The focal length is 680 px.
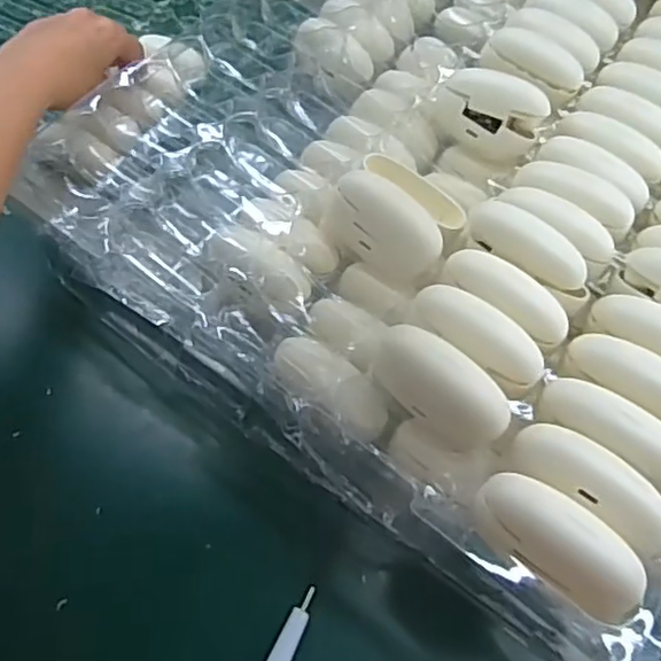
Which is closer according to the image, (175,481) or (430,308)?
(430,308)

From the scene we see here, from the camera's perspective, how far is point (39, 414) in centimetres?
40.0

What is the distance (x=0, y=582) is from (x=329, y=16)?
0.42 m

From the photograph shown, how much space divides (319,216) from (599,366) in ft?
0.55

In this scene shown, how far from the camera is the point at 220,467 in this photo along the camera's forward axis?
411 mm

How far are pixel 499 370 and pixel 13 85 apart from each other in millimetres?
302

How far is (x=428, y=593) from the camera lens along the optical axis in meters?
0.39

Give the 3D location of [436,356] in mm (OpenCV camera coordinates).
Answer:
(47, 9, 331)

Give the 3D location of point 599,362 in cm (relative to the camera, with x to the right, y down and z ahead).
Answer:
(13.0, 1.2, 35.6)

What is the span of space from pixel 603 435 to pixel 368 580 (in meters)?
0.14

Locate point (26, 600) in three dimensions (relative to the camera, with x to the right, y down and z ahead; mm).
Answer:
(-154, 132, 350)

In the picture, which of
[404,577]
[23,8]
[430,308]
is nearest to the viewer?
[430,308]

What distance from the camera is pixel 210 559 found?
0.39 metres

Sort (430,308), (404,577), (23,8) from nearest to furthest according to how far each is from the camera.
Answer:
1. (430,308)
2. (404,577)
3. (23,8)

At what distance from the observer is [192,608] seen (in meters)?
0.37

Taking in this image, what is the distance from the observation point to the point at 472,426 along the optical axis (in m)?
0.33

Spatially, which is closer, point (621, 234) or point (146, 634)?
point (146, 634)

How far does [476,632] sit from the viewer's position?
387 millimetres

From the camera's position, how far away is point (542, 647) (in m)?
0.38

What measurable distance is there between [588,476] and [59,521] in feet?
0.88

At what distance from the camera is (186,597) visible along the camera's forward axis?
14.73 inches

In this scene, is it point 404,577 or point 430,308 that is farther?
point 404,577

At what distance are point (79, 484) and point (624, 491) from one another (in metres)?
0.28
